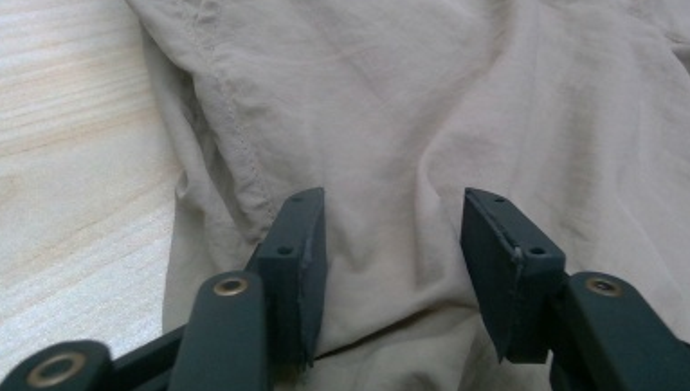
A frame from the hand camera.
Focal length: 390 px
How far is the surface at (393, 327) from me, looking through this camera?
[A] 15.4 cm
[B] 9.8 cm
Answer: B
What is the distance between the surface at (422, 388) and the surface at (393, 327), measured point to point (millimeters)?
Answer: 15 mm
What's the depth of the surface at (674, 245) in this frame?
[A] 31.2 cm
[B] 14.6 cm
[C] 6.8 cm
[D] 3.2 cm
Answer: B
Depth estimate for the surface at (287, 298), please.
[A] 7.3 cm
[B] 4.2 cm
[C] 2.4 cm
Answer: A
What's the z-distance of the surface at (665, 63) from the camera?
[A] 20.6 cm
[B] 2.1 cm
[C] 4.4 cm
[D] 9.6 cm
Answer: A
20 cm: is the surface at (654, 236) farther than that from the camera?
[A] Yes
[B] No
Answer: B
